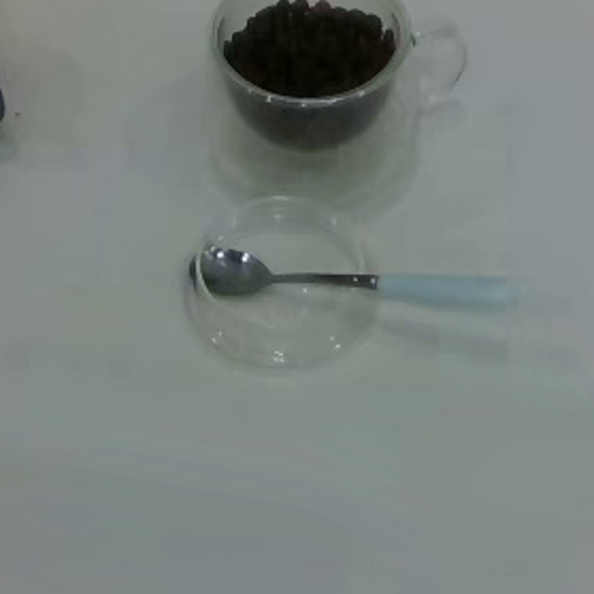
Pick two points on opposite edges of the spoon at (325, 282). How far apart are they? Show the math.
Actual size ≈ 13.9 cm
Edges: (200, 269), (509, 303)
Size in pixels = √((509 - 200)² + (303 - 269)²) = 311 px
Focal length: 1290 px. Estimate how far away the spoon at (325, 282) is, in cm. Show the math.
Depth = focal length · actual size / size in pixels = 1290 · 13.9 / 311 = 57.7 cm
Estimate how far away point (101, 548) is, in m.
0.514
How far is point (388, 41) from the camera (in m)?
0.568
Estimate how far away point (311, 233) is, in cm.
59.8
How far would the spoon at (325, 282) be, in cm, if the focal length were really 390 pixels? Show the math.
Depth = focal length · actual size / size in pixels = 390 · 13.9 / 311 = 17.4 cm
